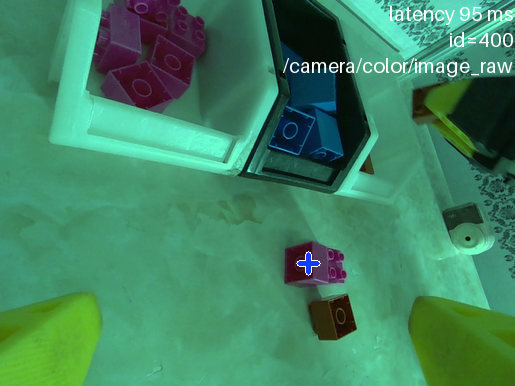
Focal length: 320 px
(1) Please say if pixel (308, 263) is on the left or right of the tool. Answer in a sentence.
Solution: In the photo, pixel (308, 263) is found to the right of the gripper.
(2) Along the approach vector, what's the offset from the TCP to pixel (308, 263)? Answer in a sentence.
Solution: Moving straight along its axis, the tool tip reaches the level of pixel (308, 263) after 13.7 centimeters.
